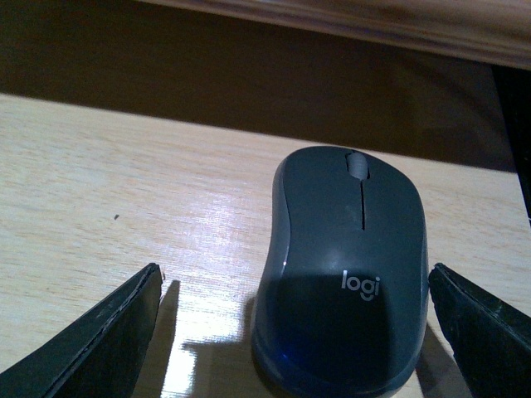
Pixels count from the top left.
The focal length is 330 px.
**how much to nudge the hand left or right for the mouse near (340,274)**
1.4 centimetres to the right

